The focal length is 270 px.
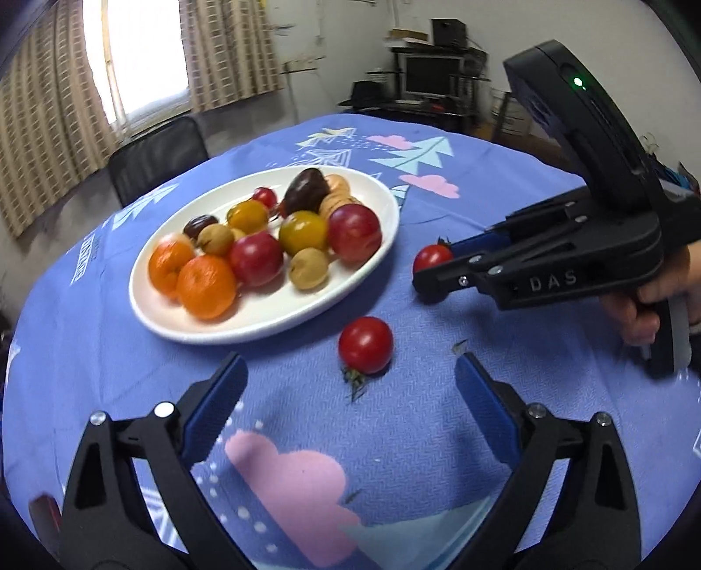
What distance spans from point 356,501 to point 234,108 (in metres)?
1.461

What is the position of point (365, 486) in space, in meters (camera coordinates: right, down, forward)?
(0.007, 0.099, 0.100)

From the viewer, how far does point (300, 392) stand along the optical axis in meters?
0.139

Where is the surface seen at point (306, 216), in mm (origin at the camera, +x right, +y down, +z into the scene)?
(-32, -45, 193)

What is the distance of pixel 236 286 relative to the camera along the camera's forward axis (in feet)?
0.581

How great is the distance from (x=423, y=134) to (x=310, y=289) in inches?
15.60

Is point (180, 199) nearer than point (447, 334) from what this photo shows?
No

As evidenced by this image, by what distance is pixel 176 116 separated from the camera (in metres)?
0.870

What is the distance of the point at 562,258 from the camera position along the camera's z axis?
0.076 metres

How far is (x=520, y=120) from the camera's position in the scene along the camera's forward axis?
1056 mm

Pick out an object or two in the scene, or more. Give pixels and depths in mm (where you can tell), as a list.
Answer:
- loose tomato (365, 344): 135 mm
- white plate (244, 335): 130 mm
- red phone (44, 510)
- monitor (431, 81): 1279 mm

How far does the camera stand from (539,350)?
0.446ft

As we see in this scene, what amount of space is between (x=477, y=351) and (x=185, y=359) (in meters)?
0.192

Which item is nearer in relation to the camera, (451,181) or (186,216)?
(186,216)

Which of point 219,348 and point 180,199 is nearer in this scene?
point 219,348

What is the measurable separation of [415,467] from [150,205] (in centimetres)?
51.7

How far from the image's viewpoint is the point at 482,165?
33.0cm

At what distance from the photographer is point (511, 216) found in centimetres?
16.1
